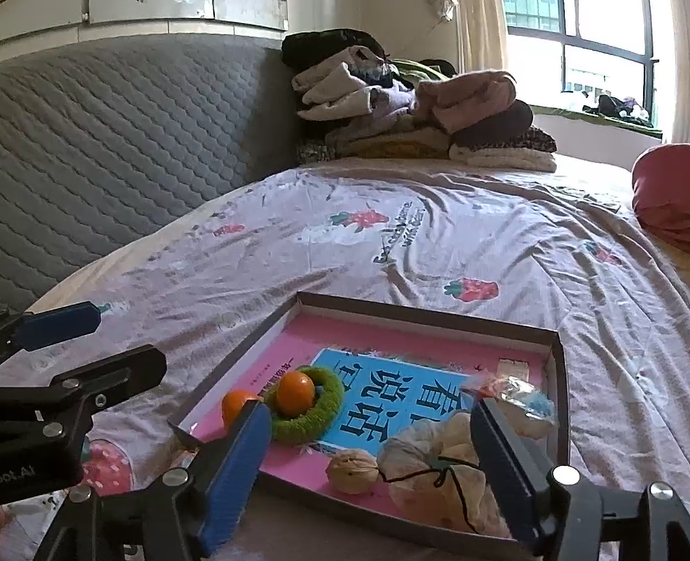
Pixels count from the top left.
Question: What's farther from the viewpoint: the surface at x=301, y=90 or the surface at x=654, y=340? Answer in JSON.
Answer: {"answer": "surface at x=301, y=90"}

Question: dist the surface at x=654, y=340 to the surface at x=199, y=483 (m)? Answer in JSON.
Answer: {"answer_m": 0.474}

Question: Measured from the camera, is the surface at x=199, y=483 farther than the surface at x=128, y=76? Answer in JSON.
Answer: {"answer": false}

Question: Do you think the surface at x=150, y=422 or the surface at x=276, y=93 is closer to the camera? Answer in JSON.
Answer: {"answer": "surface at x=150, y=422"}

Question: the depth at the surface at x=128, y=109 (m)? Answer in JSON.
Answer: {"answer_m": 0.732}

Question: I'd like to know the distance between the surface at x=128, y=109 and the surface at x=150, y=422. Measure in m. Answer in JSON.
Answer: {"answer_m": 0.827}

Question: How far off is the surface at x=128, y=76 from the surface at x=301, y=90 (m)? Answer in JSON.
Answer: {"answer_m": 0.781}

